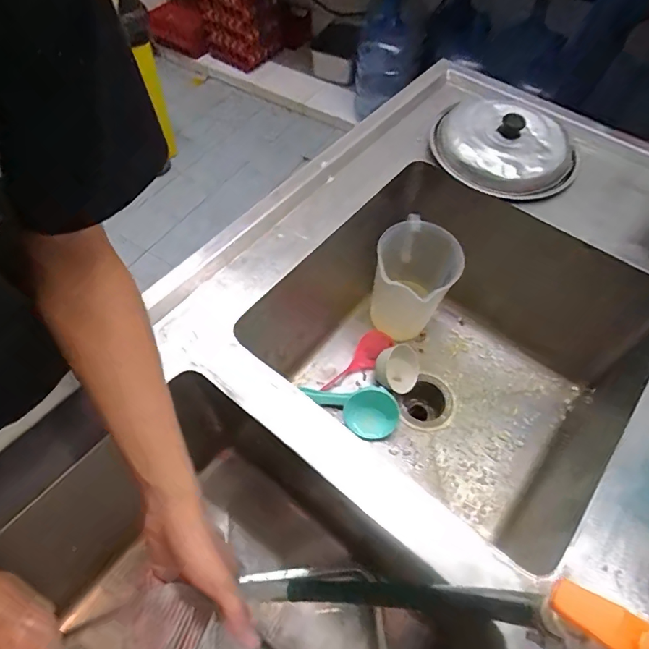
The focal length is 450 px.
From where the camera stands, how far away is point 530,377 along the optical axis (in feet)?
2.89

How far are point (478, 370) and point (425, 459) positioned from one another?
0.731 feet

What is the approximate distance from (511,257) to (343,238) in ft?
1.04

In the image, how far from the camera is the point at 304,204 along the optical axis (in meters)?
0.73

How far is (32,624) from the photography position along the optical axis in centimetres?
39.8

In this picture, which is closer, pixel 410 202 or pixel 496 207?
pixel 496 207

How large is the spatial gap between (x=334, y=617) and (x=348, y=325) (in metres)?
0.49

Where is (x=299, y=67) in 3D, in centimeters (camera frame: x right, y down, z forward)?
(-13.1, -133.4, 236.5)

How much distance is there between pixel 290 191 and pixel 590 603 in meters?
0.61

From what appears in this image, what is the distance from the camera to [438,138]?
78.1 centimetres

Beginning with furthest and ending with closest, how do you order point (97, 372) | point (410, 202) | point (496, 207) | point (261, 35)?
point (261, 35) > point (410, 202) > point (496, 207) > point (97, 372)

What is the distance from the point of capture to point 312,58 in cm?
230.4

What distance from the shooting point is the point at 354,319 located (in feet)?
2.99

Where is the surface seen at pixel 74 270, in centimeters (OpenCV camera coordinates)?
(-20.4, -4.4, 37.1)

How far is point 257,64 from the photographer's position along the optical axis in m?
2.38

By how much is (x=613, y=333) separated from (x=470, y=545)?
49.6 centimetres

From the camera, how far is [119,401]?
0.40 meters

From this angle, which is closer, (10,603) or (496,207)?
(10,603)

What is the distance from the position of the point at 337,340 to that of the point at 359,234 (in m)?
0.22

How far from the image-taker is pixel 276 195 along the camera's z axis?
2.300 feet

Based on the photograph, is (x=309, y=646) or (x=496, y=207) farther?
(x=496, y=207)

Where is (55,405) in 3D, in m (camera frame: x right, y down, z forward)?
(-0.355, 0.107, 0.600)

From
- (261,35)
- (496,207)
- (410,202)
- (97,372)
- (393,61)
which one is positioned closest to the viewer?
(97,372)
